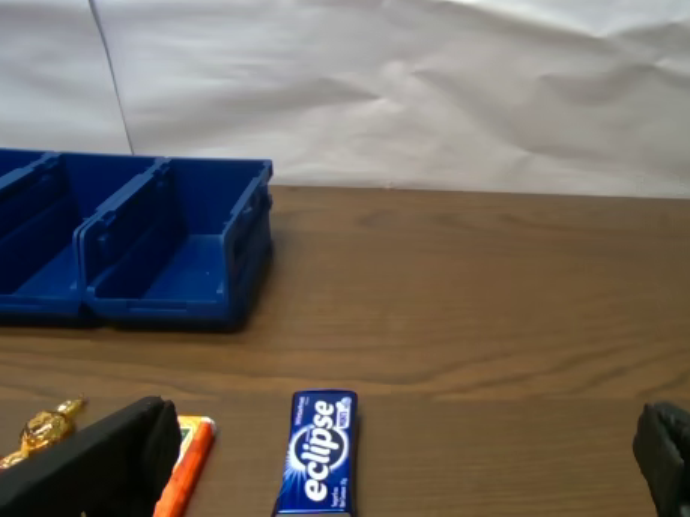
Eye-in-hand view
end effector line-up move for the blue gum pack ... 5.2 centimeters left, 14.3 centimeters down
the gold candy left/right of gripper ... left
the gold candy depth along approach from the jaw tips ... 11.5 centimeters
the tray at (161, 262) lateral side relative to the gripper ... left
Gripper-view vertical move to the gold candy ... down
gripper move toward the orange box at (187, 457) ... 4.1 centimeters left, 0.2 centimeters down, 1.3 centimeters back
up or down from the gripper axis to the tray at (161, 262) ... down
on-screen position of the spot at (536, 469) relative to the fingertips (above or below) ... below
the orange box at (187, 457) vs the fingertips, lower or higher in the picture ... lower
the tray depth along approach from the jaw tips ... 30.4 centimeters
